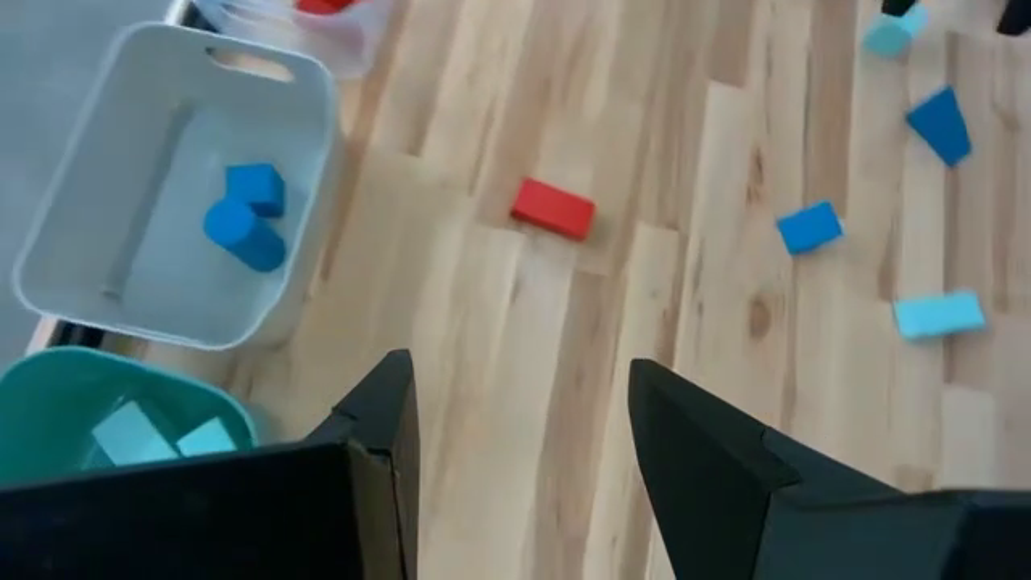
**Question:** If a pointer landed on the teal block at pixel (x=939, y=314) when it was meant for the blue cube at pixel (x=255, y=187), which direction would correct it, right or left?
**Answer:** Left

**Question:** Which should a helper touch first if told to work through the objects from right to left in this photo, the blue cube at pixel (x=255, y=187) or the teal block at pixel (x=939, y=314)?
**Answer:** The teal block

